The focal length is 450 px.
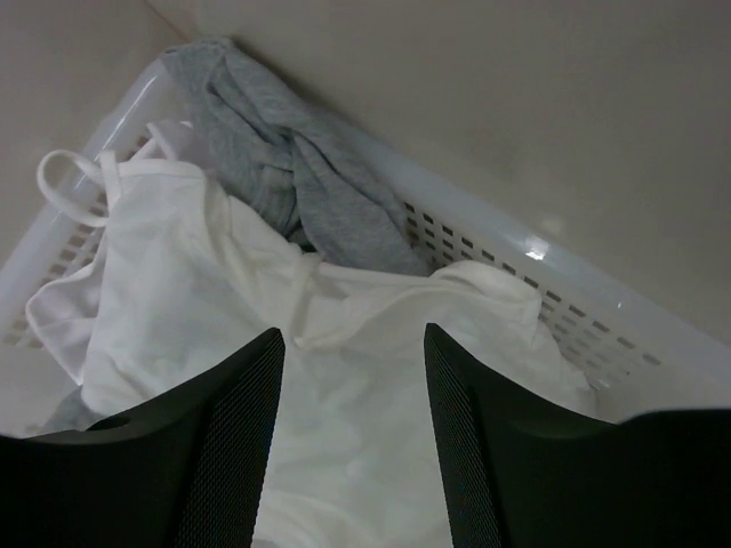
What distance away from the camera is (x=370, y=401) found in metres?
0.258

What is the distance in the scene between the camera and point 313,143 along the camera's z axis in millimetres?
197

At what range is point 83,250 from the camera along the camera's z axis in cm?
26.9

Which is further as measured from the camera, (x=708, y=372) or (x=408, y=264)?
(x=408, y=264)

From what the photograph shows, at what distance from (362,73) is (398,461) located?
21.2cm

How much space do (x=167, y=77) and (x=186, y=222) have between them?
0.304 feet

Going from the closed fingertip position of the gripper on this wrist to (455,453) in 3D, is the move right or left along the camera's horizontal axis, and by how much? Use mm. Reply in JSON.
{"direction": "right", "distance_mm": 25}

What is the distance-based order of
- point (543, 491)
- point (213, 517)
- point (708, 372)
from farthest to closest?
point (708, 372) → point (213, 517) → point (543, 491)

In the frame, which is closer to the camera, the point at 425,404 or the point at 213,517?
the point at 213,517

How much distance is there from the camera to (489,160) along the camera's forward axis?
149 mm

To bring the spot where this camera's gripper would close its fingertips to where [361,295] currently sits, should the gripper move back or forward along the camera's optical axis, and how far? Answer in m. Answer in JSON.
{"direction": "forward", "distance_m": 0.050}

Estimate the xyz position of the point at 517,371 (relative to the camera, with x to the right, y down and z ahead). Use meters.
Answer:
(0.067, 0.041, 0.198)

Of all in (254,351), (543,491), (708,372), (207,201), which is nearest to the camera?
(543,491)

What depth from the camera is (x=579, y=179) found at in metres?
0.126

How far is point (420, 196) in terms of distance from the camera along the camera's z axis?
197 mm

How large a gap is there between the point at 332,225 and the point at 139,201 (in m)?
0.118

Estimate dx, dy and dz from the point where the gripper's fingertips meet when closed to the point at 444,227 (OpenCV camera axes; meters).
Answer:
(0.040, -0.042, 0.053)

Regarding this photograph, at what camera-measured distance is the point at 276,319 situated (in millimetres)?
211

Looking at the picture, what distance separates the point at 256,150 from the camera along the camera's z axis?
0.694ft

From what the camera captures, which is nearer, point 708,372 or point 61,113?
point 708,372

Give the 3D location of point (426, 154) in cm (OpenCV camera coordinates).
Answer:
(2.3, -4.9, 17.8)

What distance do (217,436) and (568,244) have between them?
136 millimetres

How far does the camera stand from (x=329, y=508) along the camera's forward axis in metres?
0.260

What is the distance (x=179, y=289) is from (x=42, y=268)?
97 mm

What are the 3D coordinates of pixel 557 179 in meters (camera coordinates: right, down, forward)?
(0.057, -0.029, 0.133)

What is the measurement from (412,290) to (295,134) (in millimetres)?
86

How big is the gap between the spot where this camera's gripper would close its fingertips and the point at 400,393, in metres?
0.125
